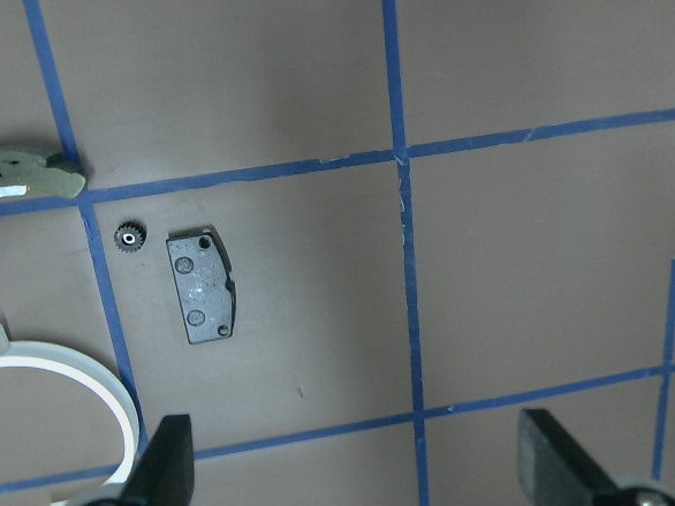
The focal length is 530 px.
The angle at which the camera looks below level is 69 degrees.
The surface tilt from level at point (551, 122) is 0 degrees.
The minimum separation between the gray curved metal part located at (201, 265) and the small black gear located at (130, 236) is 1.6 cm.
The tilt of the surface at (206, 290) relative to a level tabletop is 1 degree.
